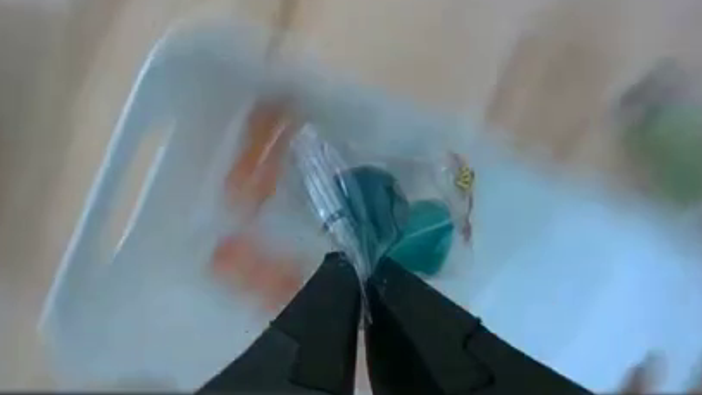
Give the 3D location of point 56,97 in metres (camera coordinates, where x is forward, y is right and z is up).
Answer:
(0.282, -0.156, 0.053)

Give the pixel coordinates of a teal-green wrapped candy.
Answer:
(388, 214)

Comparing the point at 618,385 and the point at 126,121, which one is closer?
the point at 618,385

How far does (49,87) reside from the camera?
282 millimetres

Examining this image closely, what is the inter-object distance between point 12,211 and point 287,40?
0.176 metres

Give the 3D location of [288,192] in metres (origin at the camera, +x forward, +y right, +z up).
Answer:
(0.265, -0.030, 0.003)

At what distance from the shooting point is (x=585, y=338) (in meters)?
0.251

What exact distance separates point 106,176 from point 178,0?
0.097 meters

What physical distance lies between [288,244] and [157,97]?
0.100m

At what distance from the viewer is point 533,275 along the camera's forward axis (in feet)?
0.824

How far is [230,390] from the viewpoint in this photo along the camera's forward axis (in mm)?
56

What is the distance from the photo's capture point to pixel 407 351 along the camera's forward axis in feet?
0.243

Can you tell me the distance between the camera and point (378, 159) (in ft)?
0.849

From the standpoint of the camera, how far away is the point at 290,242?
0.266 meters

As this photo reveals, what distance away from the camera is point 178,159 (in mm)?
273

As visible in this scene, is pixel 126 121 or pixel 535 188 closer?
pixel 535 188

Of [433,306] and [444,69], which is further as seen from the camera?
[444,69]

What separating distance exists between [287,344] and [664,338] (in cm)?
23.0
